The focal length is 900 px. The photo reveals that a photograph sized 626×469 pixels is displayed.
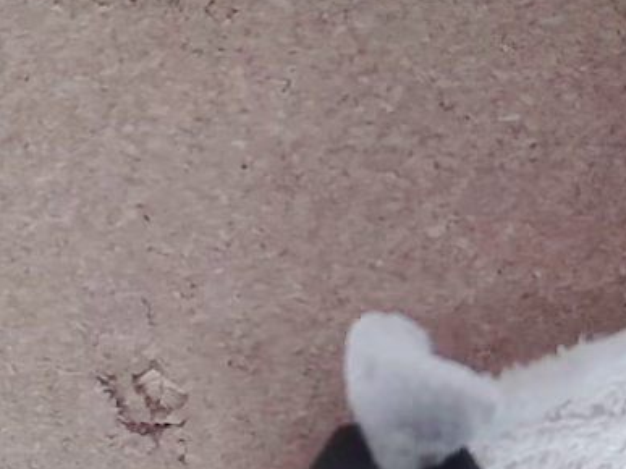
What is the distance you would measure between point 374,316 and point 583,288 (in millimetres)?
34

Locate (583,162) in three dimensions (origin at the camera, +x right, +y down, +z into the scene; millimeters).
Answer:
(41, -11, 133)

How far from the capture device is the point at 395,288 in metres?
0.138

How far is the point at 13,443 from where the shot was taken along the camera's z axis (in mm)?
147

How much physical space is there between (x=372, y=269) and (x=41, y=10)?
0.068m

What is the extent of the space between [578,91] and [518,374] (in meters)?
0.046

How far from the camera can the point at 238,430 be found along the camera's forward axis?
14.5 centimetres

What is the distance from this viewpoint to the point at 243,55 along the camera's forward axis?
13.2 cm

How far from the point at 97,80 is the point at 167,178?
0.76 inches

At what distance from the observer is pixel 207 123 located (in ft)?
0.440

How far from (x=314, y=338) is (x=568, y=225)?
0.044m

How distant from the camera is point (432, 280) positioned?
13.8cm

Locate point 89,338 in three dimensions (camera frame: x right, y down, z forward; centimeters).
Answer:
(-3.7, 1.7, 14.2)

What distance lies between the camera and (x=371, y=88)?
0.132 meters

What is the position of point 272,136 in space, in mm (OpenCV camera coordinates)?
(-6, -15, 134)

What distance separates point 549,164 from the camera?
0.437 ft

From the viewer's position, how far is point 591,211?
13.4 cm

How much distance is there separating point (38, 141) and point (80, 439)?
0.051 m
